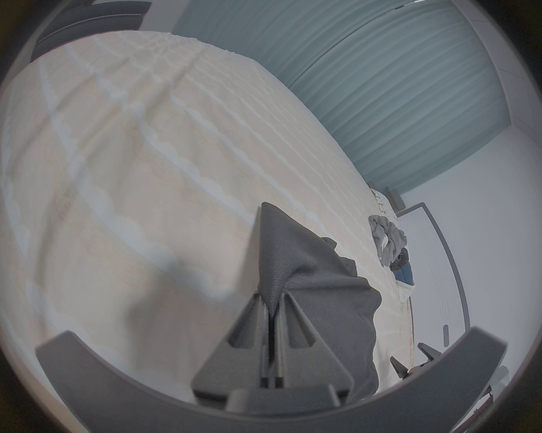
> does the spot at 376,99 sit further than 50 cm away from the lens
Yes.
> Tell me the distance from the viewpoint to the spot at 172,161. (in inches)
4.6
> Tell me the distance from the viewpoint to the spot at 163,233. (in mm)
89
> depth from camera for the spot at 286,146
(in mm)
295
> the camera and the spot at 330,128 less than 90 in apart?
Yes.
